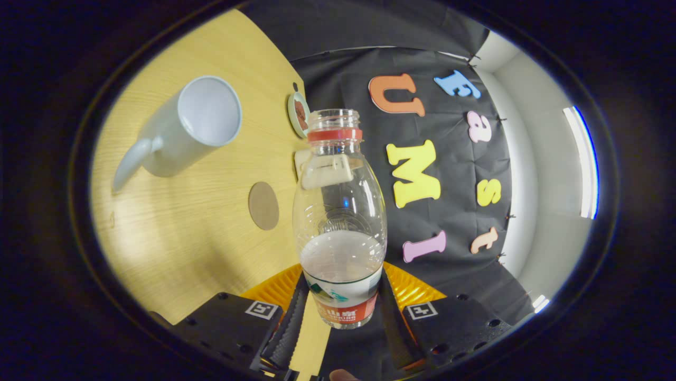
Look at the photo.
How far would I have to move to get from the small round dish near [298, 114] to the round brown coaster near [264, 205] in a straight line in meters?
0.417 m.
Determine whether the spot at pixel [341, 301] is located at a distance greater than 0.18 m from the camera. Yes or no?
No.
Estimate how far the spot at pixel [434, 107] lies from the spot at pixel [234, 237] in the physical scene. Report lengths in meters.
1.099 m.
The spot at pixel [280, 193] from the spot at pixel [372, 79], distance in meters?
0.859 m.
Of the two, the spot at pixel [234, 237] and the small round dish near [298, 114], which is closest to the camera?
The spot at pixel [234, 237].
Between the spot at pixel [469, 156] and the round brown coaster near [264, 205], what's closest to the camera?
The round brown coaster near [264, 205].
Tell me if the spot at pixel [434, 107] is nearer to the camera than 0.4 m. Yes or no?
No.
